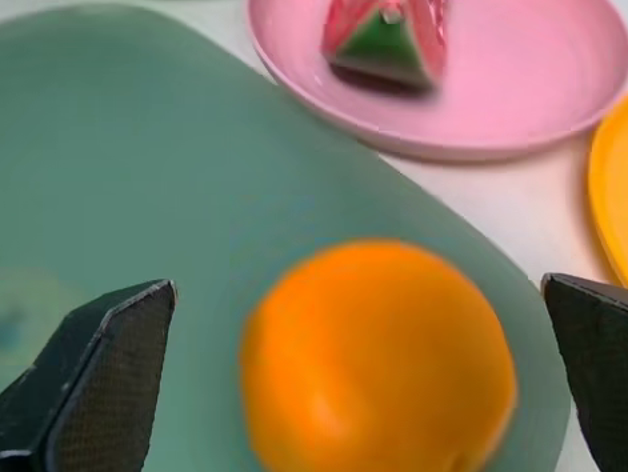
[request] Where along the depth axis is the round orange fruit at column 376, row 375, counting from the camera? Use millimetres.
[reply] Maybe 117 millimetres.
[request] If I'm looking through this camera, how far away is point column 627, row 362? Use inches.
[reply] The camera is 2.9 inches from point column 627, row 362.
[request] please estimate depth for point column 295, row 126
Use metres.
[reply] Somewhere near 0.246 metres.
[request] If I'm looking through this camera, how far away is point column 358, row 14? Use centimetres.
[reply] 21.0 centimetres, roughly.
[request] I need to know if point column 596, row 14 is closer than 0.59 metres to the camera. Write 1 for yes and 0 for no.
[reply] 1
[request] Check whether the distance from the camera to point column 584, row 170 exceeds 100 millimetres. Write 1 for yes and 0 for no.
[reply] 1
